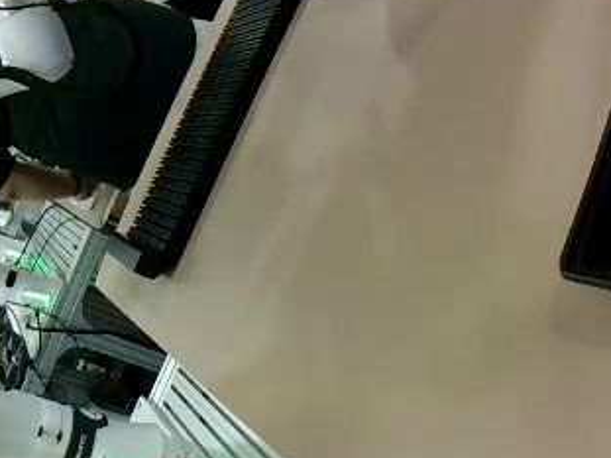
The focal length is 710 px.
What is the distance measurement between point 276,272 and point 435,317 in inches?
8.85

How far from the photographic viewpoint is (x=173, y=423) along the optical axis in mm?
1011

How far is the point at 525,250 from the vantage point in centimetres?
41.5

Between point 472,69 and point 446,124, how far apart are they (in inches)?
1.95

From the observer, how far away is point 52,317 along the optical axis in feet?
6.39

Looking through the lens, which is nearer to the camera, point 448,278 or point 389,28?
point 448,278

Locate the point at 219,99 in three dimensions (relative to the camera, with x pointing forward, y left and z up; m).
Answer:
(0.907, 0.110, 0.170)

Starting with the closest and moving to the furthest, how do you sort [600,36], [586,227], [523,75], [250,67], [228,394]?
[586,227] < [600,36] < [523,75] < [228,394] < [250,67]

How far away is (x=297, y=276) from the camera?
61.7 centimetres

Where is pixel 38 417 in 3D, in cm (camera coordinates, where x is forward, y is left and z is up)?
(90.3, 36.8, -25.8)

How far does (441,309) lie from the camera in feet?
1.49

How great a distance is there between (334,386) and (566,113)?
25.1cm

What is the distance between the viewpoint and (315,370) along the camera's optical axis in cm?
53.6

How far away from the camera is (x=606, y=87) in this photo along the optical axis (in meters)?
0.41

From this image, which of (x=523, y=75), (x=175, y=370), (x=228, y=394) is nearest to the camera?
(x=523, y=75)

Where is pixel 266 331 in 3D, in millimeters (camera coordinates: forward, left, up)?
(624, 35, -91)

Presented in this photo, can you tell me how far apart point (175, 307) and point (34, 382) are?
52.09 inches

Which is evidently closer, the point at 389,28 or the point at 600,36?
the point at 600,36

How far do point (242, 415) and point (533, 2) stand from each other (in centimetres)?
41.2

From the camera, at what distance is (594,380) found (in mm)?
336

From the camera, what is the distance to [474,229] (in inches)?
18.10

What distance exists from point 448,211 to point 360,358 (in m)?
0.12

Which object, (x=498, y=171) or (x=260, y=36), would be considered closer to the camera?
(x=498, y=171)
